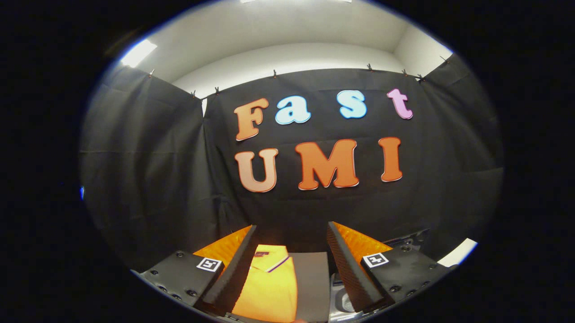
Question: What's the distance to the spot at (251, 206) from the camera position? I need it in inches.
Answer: I'd estimate 41.1 inches.

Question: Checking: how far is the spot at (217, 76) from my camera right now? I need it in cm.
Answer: Roughly 122.4 centimeters from the viewpoint.

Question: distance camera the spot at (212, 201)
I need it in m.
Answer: That's 1.009 meters.

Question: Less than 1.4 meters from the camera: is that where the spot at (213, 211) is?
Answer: Yes.

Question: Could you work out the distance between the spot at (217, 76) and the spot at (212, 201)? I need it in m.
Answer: roughly 1.549 meters

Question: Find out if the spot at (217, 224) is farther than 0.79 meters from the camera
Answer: Yes.

